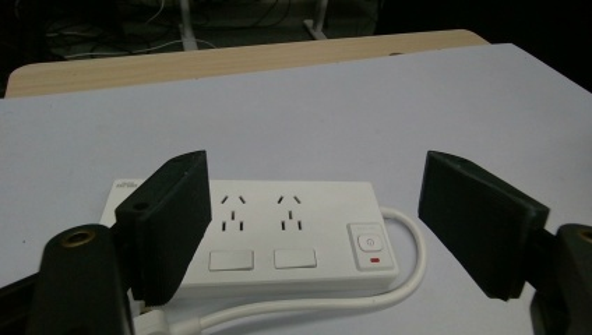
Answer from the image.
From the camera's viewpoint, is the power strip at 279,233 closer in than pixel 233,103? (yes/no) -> Yes.
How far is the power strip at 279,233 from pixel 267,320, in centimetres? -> 5.9
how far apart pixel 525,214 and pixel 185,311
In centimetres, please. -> 20.6
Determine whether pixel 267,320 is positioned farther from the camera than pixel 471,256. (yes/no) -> Yes.
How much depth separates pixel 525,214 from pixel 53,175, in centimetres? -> 18.7
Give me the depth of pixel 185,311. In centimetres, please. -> 20.4
